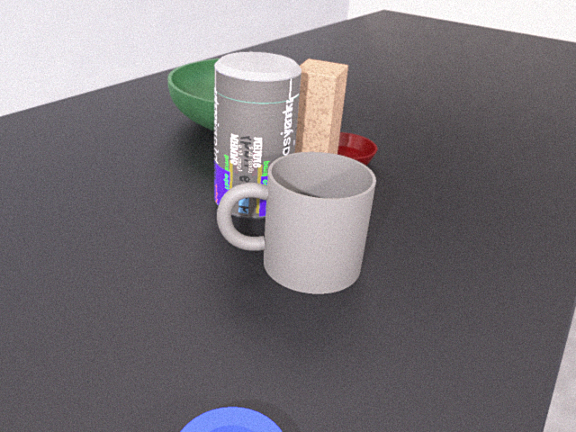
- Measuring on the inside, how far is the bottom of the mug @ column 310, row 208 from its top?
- Roughly 0.07 m
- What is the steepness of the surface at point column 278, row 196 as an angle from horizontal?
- Roughly 90°
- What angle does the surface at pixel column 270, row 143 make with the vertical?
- Roughly 0°
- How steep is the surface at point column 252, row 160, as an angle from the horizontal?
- Roughly 90°
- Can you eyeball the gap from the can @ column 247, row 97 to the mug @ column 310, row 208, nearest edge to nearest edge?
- Roughly 0.03 m
